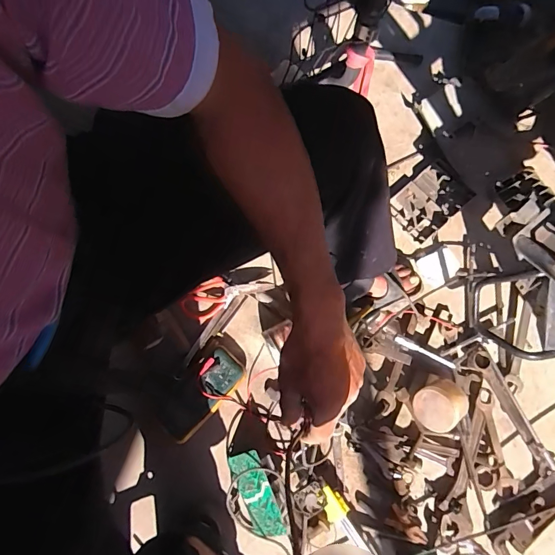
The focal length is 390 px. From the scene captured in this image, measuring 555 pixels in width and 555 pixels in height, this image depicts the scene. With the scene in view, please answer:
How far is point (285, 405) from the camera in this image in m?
0.41

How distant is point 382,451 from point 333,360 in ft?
1.66

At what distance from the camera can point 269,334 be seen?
0.77 meters

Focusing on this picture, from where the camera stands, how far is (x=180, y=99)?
1.012ft

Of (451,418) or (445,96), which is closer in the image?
(451,418)

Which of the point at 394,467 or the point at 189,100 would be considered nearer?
the point at 189,100

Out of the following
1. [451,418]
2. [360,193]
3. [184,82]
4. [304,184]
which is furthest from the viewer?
[451,418]

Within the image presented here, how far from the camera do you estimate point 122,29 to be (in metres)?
0.25

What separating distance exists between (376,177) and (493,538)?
72.9 centimetres

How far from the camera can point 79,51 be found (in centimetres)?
24.5

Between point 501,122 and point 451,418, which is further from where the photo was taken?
point 501,122

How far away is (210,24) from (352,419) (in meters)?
0.72

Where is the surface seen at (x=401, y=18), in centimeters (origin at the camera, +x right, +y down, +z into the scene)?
(34.5, -71.8, 108.3)

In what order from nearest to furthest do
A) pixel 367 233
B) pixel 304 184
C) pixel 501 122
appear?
pixel 304 184
pixel 367 233
pixel 501 122

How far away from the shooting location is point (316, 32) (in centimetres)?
106.1

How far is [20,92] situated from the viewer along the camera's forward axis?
0.23 m

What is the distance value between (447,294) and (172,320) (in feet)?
2.02

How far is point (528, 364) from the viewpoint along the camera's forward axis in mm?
836

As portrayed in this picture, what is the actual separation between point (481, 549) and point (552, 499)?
0.17 metres

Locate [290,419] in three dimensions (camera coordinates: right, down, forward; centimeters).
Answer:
(1.4, 14.8, 40.8)

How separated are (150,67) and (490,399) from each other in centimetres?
83.6

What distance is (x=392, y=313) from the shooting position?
0.83 m

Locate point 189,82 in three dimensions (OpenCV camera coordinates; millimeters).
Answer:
(-67, -149, 298)
